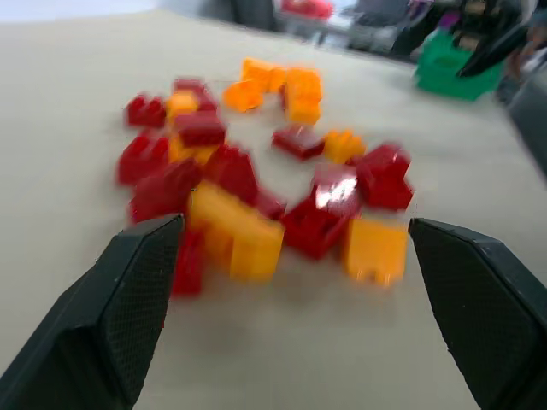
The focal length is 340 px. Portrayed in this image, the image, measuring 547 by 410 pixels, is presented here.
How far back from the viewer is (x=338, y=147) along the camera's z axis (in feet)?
1.03

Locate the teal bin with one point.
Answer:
(449, 68)

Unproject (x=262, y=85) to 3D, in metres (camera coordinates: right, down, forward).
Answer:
(-0.014, -0.158, 0.440)

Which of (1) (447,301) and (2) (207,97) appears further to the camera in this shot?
(2) (207,97)

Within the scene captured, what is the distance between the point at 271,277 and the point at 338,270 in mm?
45

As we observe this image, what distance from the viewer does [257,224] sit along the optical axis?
0.581ft

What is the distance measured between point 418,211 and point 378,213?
3.6 centimetres

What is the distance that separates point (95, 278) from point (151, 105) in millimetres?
284

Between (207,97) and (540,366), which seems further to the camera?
(207,97)

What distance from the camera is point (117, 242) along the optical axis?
7.4 cm

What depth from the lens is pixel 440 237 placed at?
0.274ft

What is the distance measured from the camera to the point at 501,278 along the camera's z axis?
0.215ft

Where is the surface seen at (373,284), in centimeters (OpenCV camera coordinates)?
(6.0, 4.8, 20.4)

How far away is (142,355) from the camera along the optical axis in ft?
0.23

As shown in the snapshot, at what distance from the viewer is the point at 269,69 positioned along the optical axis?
0.43m

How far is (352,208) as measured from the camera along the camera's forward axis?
0.23 m

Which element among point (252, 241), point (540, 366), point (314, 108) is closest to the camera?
point (540, 366)

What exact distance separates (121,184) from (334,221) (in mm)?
152
